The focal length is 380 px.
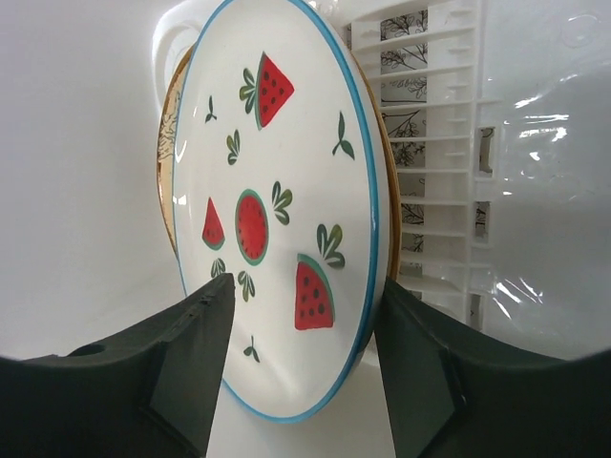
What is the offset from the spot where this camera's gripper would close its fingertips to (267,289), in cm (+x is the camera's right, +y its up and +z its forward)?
(-1.7, -0.8, 3.1)

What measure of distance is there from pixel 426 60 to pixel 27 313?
286 millimetres

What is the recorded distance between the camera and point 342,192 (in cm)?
12.9

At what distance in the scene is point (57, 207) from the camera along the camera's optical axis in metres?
0.258

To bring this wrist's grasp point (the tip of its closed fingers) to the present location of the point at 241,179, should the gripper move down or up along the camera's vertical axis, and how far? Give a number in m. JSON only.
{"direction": "up", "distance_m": 0.046}

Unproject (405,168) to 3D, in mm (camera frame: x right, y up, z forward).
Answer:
(49, 32, 184)

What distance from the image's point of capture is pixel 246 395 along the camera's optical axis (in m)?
0.195

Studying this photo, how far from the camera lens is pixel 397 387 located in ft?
0.346

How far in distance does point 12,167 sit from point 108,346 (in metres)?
0.227

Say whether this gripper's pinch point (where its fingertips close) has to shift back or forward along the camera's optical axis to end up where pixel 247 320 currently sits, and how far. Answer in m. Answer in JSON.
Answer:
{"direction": "forward", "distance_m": 0.049}

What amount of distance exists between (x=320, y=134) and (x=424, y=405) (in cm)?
9.3

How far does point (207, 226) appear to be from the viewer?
0.235m

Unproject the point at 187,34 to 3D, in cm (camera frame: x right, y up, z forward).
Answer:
(-8.4, 14.1, 26.5)

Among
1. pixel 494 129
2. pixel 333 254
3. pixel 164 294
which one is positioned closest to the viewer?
pixel 333 254

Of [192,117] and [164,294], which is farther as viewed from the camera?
[164,294]

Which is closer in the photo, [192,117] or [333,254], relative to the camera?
[333,254]

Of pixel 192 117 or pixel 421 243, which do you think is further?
pixel 192 117

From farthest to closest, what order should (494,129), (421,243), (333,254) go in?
(421,243) → (494,129) → (333,254)

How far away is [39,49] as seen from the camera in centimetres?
23.8

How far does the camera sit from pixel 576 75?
14.2 centimetres

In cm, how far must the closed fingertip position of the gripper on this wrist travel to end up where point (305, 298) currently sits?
1.0

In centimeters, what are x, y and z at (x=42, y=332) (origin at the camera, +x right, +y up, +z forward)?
(-18.0, -6.8, 25.3)

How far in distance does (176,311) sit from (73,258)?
21.5 cm

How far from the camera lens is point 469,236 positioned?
0.174 m

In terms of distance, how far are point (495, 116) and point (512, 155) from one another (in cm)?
1.8

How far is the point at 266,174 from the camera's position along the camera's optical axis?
0.559ft

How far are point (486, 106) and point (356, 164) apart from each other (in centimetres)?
8.1
